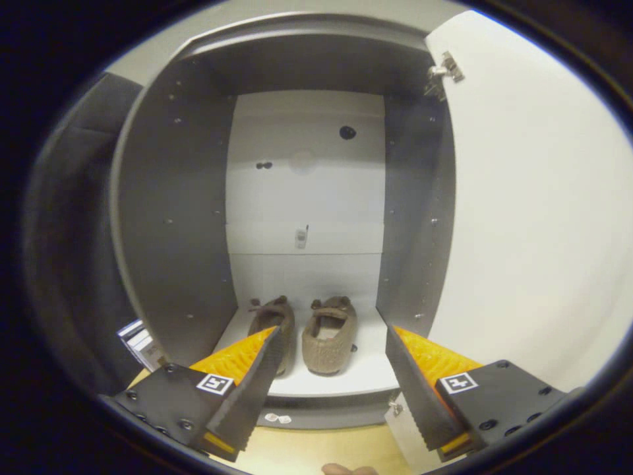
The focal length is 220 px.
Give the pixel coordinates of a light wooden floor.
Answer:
[310,452]

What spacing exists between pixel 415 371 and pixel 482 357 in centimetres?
11.3

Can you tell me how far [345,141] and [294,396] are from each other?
0.54 m

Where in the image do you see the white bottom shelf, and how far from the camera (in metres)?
(370,369), 0.279 metres

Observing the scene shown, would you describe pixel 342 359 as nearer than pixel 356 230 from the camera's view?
Yes

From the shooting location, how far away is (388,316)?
38.5 cm

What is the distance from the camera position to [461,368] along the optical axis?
0.07 metres

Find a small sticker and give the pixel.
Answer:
(275, 417)

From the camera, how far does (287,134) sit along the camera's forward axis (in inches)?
16.19

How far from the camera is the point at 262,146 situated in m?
0.41

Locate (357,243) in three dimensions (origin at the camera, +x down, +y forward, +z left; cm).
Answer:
(1.5, 45.6, -8.6)

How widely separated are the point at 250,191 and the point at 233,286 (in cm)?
24.5

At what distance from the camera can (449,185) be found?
0.20 m

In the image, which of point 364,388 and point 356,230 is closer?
point 364,388

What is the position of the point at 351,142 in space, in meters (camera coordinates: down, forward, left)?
(-0.235, 0.418, -0.068)

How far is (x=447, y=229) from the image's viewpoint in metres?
0.21

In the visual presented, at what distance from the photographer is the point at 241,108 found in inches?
15.42

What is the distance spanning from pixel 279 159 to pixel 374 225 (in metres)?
0.26

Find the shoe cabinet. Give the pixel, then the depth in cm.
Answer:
(172, 218), 25.5 cm

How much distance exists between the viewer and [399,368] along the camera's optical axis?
0.331 ft

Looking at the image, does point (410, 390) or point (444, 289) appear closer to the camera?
point (410, 390)
